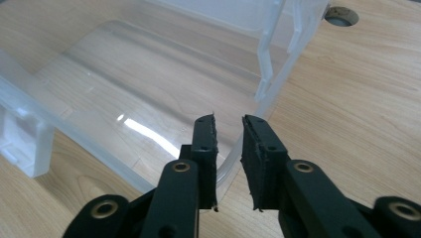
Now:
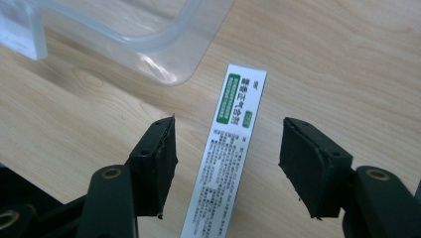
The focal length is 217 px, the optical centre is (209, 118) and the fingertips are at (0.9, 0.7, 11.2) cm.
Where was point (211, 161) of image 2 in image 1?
out of view
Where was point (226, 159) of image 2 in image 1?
out of view
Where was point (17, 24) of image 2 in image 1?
[25, 132]
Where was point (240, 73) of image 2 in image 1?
out of view
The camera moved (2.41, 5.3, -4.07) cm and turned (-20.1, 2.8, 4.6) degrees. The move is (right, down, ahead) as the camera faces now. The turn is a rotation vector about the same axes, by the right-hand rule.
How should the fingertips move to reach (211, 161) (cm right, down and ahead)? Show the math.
Match in image 1: out of view, so can't triangulate
Estimated depth ≈ 13.8 cm
Right of the camera = (x − centre x) × depth ÷ focal length = (211 − 209) × 13.8 ÷ 217 = 0.1 cm
Down from the camera = (y − centre y) × depth ÷ focal length = (161 − 118) × 13.8 ÷ 217 = 2.7 cm
Offset = (right, down, depth) − fingertips = (0.1, 2.7, 13.8) − (0.9, 0.7, 11.2) = (-0.8, 2.0, 2.6) cm
Would closing now pinch that exact spot? no
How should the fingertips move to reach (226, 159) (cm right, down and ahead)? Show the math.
Match in image 1: out of view, so can't triangulate
Estimated depth ≈ 13.8 cm
Right of the camera = (x − centre x) × depth ÷ focal length = (226 − 209) × 13.8 ÷ 217 = 1.1 cm
Down from the camera = (y − centre y) × depth ÷ focal length = (159 − 118) × 13.8 ÷ 217 = 2.6 cm
Offset = (right, down, depth) − fingertips = (1.1, 2.6, 13.8) − (0.9, 0.7, 11.2) = (0.2, 1.9, 2.6) cm
Would closing now pinch that exact spot? no
